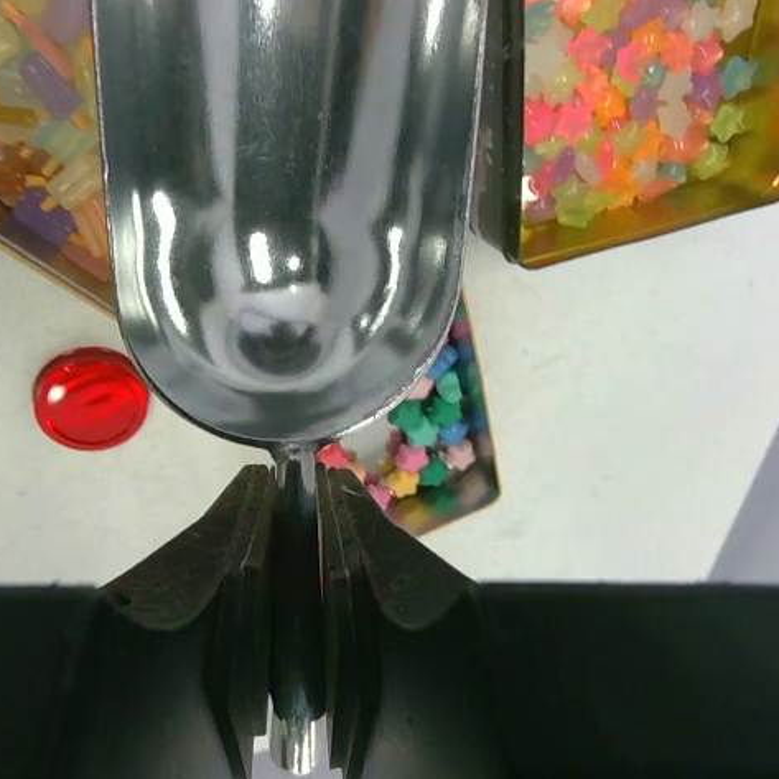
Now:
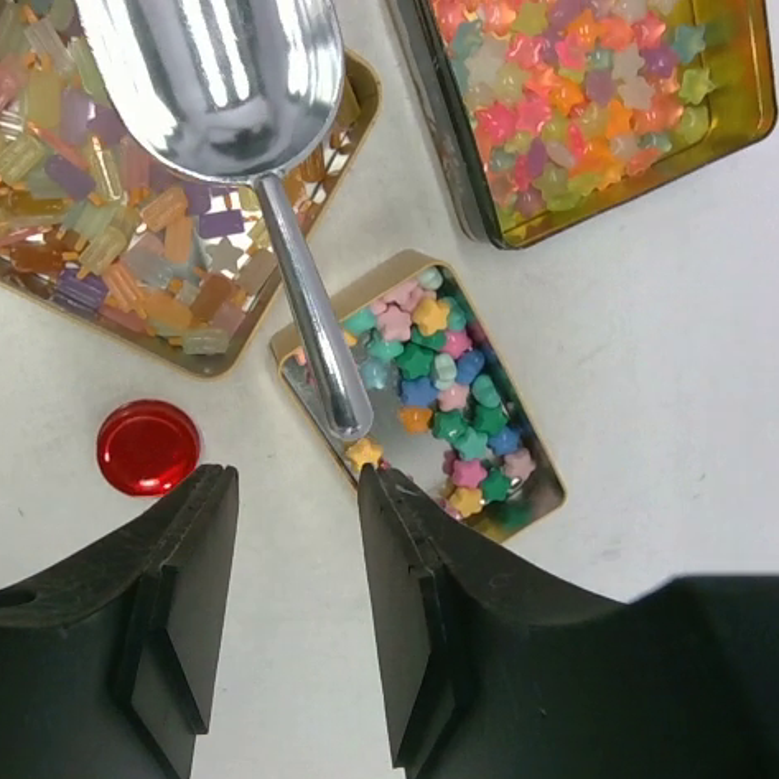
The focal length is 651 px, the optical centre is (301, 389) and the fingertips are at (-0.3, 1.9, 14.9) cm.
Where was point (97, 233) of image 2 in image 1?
[75, 159]
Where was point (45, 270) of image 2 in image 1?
[2, 192]
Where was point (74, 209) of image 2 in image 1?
[50, 126]
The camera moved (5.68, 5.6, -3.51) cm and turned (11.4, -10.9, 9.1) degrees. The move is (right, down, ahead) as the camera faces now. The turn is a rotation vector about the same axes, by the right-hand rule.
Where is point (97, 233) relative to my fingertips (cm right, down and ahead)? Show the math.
Match in image 1: (75, 159)
Lens distortion: small
With the camera's turn undone = (75, 159) rotated by (-11.4, 10.9, -9.1) degrees = (193, 329)
Disparity in x = 193 − 97 = 96 px
Pixels from centre = 193 − 301 = -108 px
Depth = (focal length × move right − pixels from centre × move ahead) ÷ disparity = (651 × 5.68 − (-108) × (-3.51)) ÷ 96 = (3697.68 − 379.08) ÷ 96 = 3318.6 ÷ 96 = 34.6 cm
Right of the camera = (x − centre x) × depth ÷ focal length = (97 − 301) × 34.6 ÷ 651 = -10.8 cm
Down from the camera = (y − centre y) × depth ÷ focal length = (233 − 389) × 34.6 ÷ 651 = -8.3 cm
Offset = (right, down, depth) − fingertips = (-10.8, -8.3, 34.6) − (-0.3, 1.9, 14.9) = (-10.5, -10.2, 19.7) cm
Between the fingers? no
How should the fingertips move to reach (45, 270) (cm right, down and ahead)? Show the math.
Match in image 1: (2, 192)
Lens distortion: small
With the camera's turn undone = (2, 192) rotated by (-11.4, 10.9, -9.1) degrees = (134, 370)
Disparity in y = 370 − 270 = 100 px
Pixels from centre = 370 − 389 = -19 px
Depth = (focal length × move down − pixels from centre × move ahead) ÷ disparity = (651 × 5.6 − (-19) × (-3.51)) ÷ 100 = (3645.6 − 66.69) ÷ 100 = 3578.91 ÷ 100 = 35.8 cm
Right of the camera = (x − centre x) × depth ÷ focal length = (45 − 301) × 35.8 ÷ 651 = -14.1 cm
Down from the camera = (y − centre y) × depth ÷ focal length = (270 − 389) × 35.8 ÷ 651 = -6.5 cm
Offset = (right, down, depth) − fingertips = (-14.1, -6.5, 35.8) − (-0.3, 1.9, 14.9) = (-13.8, -8.4, 20.9) cm
Between the fingers? no
